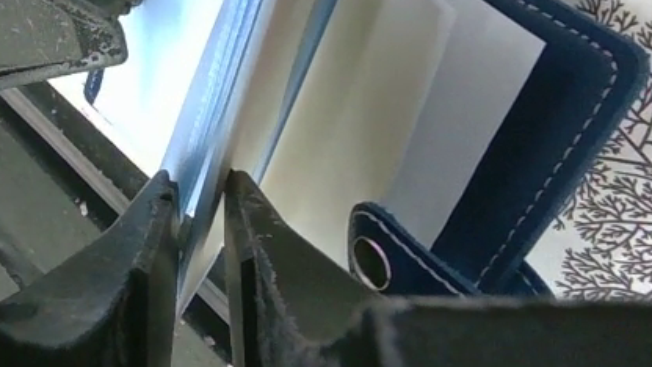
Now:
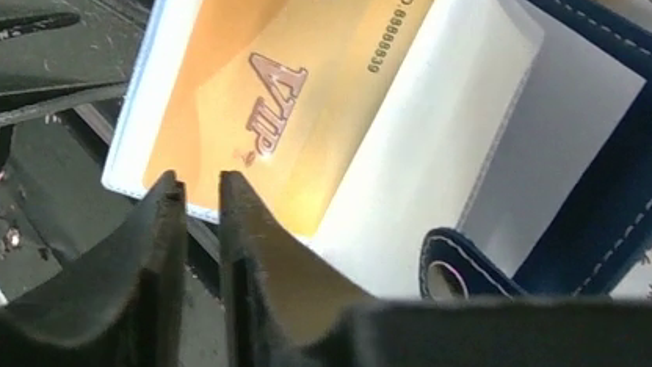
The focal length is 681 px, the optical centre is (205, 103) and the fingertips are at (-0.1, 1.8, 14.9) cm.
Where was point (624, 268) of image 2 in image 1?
[536, 233]
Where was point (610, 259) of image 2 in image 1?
[523, 225]
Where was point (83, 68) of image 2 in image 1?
[5, 52]
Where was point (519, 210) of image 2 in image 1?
[433, 178]
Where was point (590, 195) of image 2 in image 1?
[499, 161]
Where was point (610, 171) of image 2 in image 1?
[518, 136]
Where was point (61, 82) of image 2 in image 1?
out of view
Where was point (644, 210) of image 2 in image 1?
[552, 174]
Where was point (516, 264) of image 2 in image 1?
[433, 235]
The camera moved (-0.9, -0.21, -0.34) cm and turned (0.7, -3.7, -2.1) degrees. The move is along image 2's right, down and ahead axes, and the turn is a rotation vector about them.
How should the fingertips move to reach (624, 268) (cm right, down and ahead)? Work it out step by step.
Match in image 1: (536, 233)
Lens distortion: small
With the camera's turn undone = (536, 233) rotated by (-0.7, 3.7, 2.1) degrees = (588, 260)
Disparity in x = 588 - 624 = -36 px
Pixels from centre = 588 - 205 = 383 px
Depth = (focal length × move right - pixels from centre × move ahead) / disparity = (681 × (-0.9) - 383 × (-0.34)) / (-36) = (-612.9 - (-130.22)) / (-36) = -482.68 / (-36) = 13.4 cm
Right of the camera ≈ 8.4 cm
Down from the camera ≈ 3.3 cm
Offset = (right, down, depth) - fingertips = (8.4, 3.3, 13.4) - (-0.1, 1.8, 14.9) = (8.5, 1.5, -1.5) cm
Between the fingers? no
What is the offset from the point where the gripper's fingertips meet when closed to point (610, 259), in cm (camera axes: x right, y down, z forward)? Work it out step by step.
Match in image 1: (523, 225)
Lens distortion: small
With the camera's turn undone = (523, 225) rotated by (-0.7, 3.7, 2.1) degrees = (574, 251)
Disparity in x = 574 - 610 = -36 px
Pixels from centre = 574 - 205 = 369 px
Depth = (focal length × move right - pixels from centre × move ahead) / disparity = (681 × (-0.9) - 369 × (-0.34)) / (-36) = (-612.9 - (-125.46)) / (-36) = -487.44 / (-36) = 13.5 cm
Right of the camera = (x - centre x) × depth / focal length = (610 - 205) × 13.5 / 681 = 8.0 cm
Down from the camera = (y - centre y) × depth / focal length = (259 - 103) × 13.5 / 681 = 3.1 cm
Offset = (right, down, depth) - fingertips = (8.0, 3.1, 13.5) - (-0.1, 1.8, 14.9) = (8.1, 1.3, -1.4) cm
Between the fingers? no
